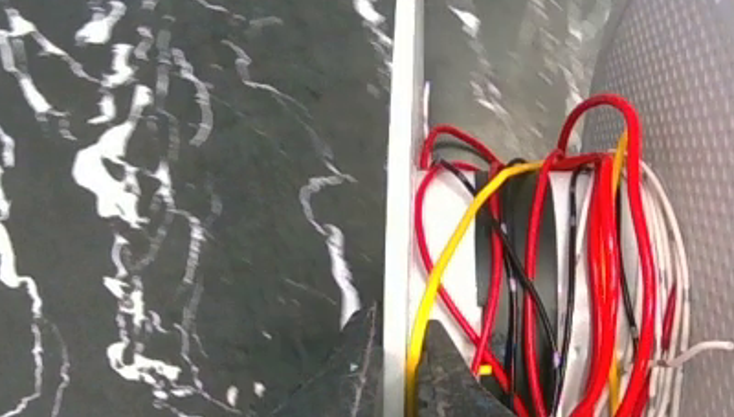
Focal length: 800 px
larger camera distance the surface at 709,370 or the surface at 116,43	The surface at 116,43.
larger camera distance the surface at 200,37 or the surface at 727,366	The surface at 200,37.
depth to the surface at 197,111	33.5 cm.
the surface at 325,311 camera depth	32.6 cm.
depth at the surface at 289,160	32.9 cm.
